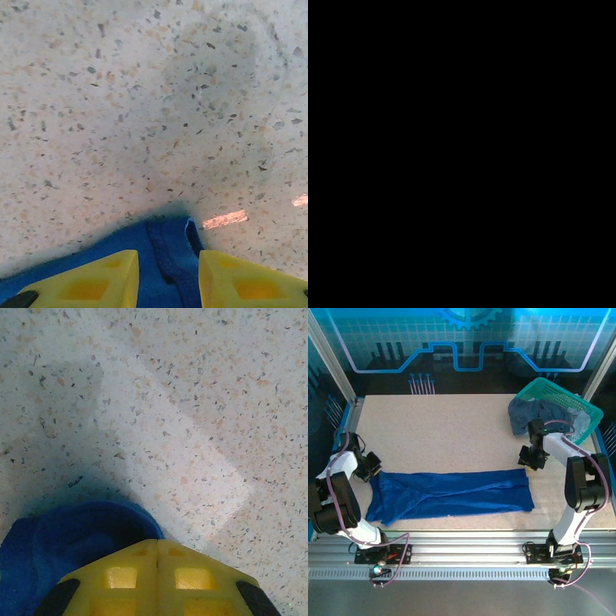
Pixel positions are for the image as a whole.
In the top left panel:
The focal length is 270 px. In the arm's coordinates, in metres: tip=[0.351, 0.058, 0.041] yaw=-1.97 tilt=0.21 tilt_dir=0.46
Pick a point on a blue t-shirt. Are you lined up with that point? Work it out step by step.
Blue t-shirt: at (163, 271)
Spot straight below the gripper: (176, 226)
Gap right in the picture ~ -0.006 m
Gap up in the picture ~ -0.023 m
Picture right, in the arm's axes = (cos(yaw), sin(yaw)) = (cos(-1.97), sin(-1.97)) = (-0.389, -0.921)
Picture up, in the arm's axes = (-sin(yaw), cos(yaw)) = (0.921, -0.389)
Move = gap right * picture right + gap up * picture up = -0.006 * (-0.389, -0.921) + (-0.023) * (0.921, -0.389) = (-0.019, 0.014) m
Goal = tip + move = (0.351, 0.058) + (-0.019, 0.014) = (0.332, 0.072) m
Distance to move = sqrt((-0.019)**2 + 0.014**2) = 0.024 m
Lined up (within 0.02 m)? 0.024 >= 0.02, so no
